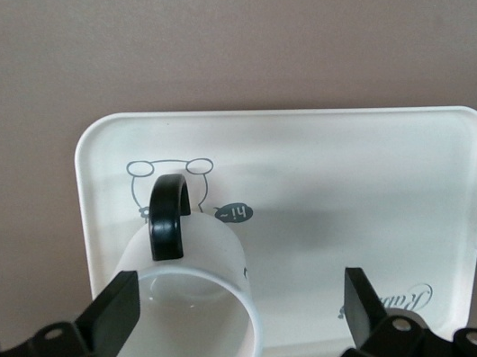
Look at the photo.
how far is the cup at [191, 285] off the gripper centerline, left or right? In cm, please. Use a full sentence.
Lining my fingers up with the cup at [191, 285] takes a sideways move of 4.7 cm left.
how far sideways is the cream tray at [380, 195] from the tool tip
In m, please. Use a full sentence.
I need to move sideways to line up with the cream tray at [380, 195], and the move is 0.101 m right.
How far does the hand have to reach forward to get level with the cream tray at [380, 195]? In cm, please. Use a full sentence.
Along where the gripper points, the separation between its tips and the cream tray at [380, 195] is 11.4 cm.
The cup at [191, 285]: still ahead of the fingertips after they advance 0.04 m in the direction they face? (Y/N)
Y.
